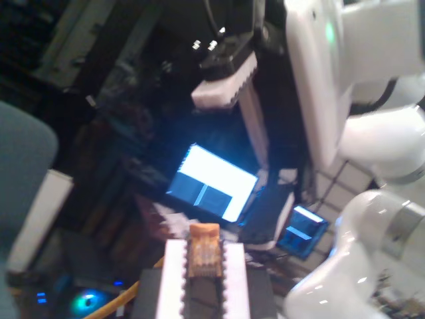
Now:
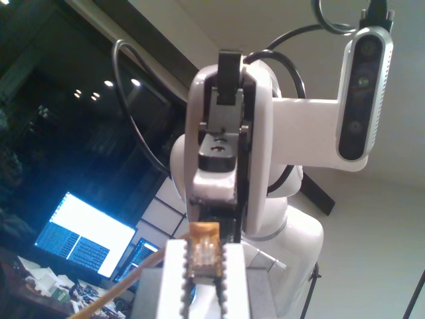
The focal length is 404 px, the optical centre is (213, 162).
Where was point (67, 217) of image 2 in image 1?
[193, 167]
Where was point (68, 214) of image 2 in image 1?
[193, 164]
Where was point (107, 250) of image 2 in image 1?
[230, 197]
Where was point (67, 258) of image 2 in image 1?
[196, 205]
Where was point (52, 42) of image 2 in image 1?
out of view
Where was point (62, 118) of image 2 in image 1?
[184, 72]
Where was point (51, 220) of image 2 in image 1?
[179, 171]
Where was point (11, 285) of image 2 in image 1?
[150, 228]
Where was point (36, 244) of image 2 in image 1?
[169, 192]
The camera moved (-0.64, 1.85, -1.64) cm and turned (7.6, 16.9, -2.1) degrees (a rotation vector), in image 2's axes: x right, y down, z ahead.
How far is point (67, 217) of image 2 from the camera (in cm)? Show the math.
Same point in image 1: (193, 167)
Lens distortion: small
Without the rotation = (193, 167) rotated by (-7.6, -16.9, 2.1) degrees = (66, 220)
Disparity in y = 220 - 217 = 3 px, too small to triangulate
Estimated depth ≈ 259.7 cm
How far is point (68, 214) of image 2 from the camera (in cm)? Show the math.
Same point in image 1: (193, 164)
Lens distortion: small
Without the rotation = (193, 164) rotated by (-7.6, -16.9, 2.1) degrees = (66, 217)
Disparity in y = 217 - 214 = 3 px, too small to triangulate
Estimated depth ≈ 260.6 cm
